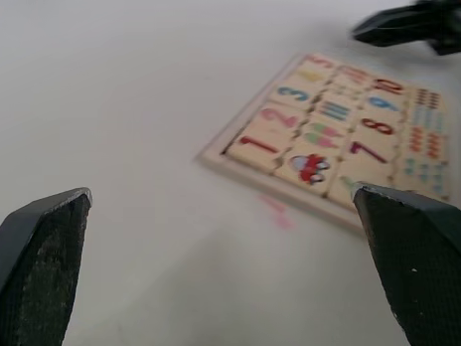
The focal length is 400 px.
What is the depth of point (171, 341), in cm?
12.5
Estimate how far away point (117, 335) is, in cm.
12.4
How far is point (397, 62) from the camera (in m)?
0.361
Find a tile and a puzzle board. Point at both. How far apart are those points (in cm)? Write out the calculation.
Tile: at (256, 148), depth ≈ 21.1 cm
Puzzle board: at (333, 124), depth ≈ 24.2 cm
Offset in the image plane ≈ 5.5 cm
Depth offset = 24.2 - 21.1 = 3.1 cm
Total distance = sqrt(offset in the image plane^2 + depth offset^2) = sqrt(5.5^2 + 3.1^2) = 6.3 cm
